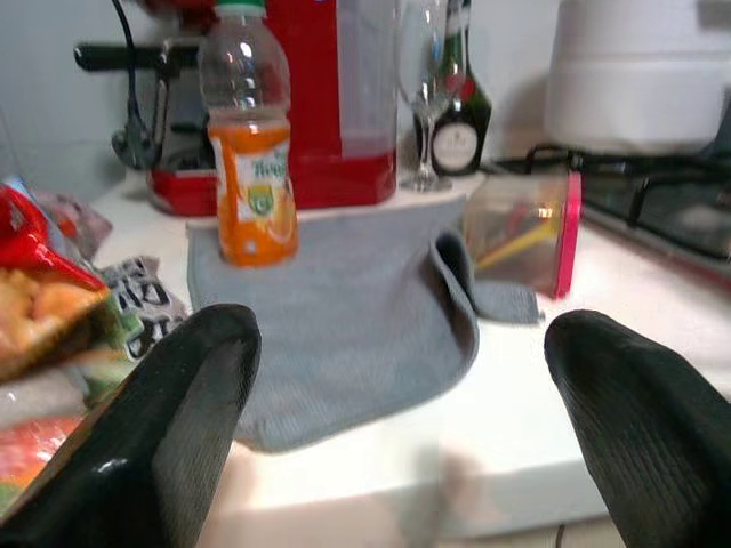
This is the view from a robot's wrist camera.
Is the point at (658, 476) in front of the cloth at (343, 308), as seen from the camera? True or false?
True

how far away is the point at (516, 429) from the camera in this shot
0.185 m

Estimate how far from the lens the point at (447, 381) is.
0.210 m

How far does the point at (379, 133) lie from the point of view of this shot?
0.471 m

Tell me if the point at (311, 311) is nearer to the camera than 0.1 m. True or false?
False

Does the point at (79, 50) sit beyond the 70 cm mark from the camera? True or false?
False

